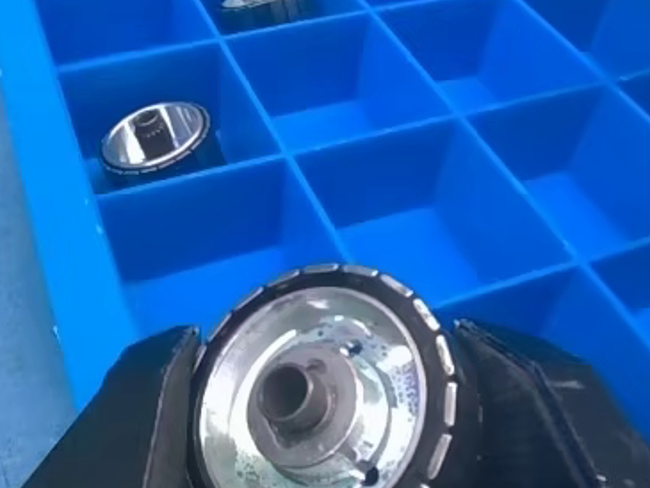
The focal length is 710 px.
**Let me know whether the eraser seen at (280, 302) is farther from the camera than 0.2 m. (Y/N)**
I don't see the eraser anywhere in the frame.

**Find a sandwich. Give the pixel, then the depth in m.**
I can't see the sandwich here.

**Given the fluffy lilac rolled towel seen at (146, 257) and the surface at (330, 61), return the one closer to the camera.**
No fluffy lilac rolled towel in view, so I can't say.

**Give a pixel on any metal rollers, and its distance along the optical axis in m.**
(321, 419), 0.09 m

